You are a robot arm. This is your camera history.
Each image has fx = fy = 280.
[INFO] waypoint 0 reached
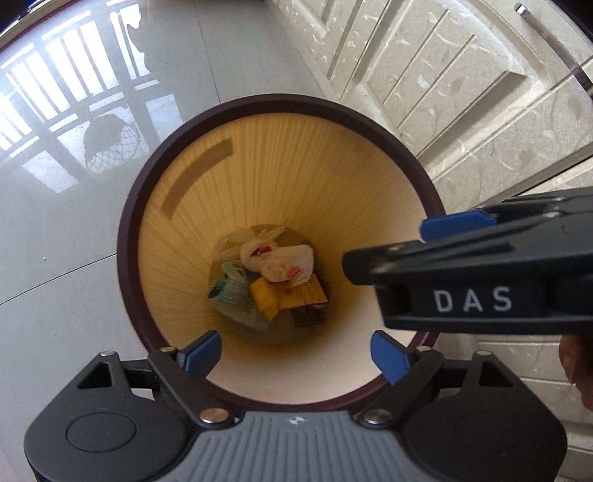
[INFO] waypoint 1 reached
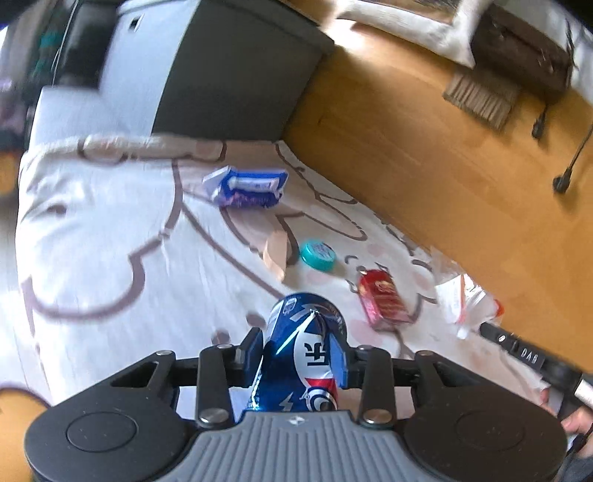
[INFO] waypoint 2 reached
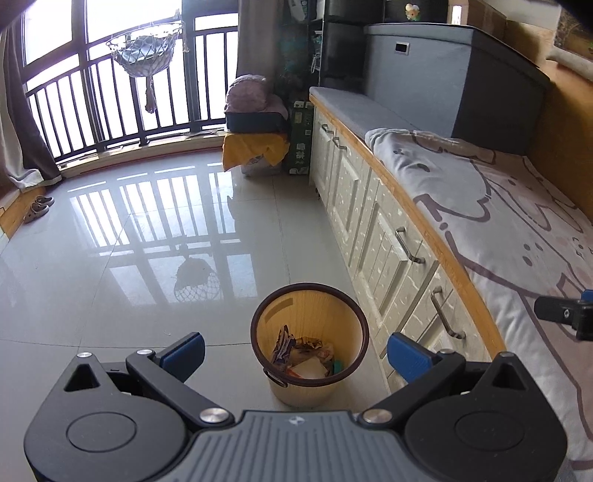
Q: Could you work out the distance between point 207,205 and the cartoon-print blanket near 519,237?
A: 130.0 cm
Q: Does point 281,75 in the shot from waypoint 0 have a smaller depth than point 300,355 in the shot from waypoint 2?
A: Yes
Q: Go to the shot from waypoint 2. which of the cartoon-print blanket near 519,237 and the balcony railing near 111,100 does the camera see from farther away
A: The balcony railing
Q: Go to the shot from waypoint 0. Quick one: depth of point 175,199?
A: 21.6 cm
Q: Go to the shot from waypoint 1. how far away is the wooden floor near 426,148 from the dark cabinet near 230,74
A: 41.0 cm
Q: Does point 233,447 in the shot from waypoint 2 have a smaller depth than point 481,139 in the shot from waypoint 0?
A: Yes
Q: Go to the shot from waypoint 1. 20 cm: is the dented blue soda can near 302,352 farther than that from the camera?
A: No
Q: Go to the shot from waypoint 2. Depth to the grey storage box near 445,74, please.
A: 52.4 cm
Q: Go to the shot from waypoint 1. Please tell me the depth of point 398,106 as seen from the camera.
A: 47.9 cm
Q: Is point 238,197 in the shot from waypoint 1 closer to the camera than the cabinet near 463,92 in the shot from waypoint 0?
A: No
